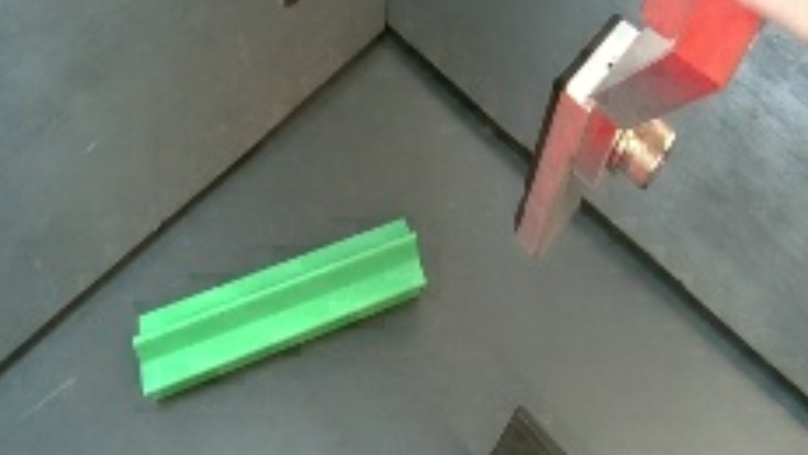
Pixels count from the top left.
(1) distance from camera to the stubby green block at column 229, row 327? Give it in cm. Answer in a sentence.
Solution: From where the picture was taken, the stubby green block at column 229, row 327 is about 28.2 centimetres away.
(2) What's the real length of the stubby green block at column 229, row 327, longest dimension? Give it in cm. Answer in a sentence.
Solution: The longest side of the stubby green block at column 229, row 327 is approximately 15.0 centimetres.
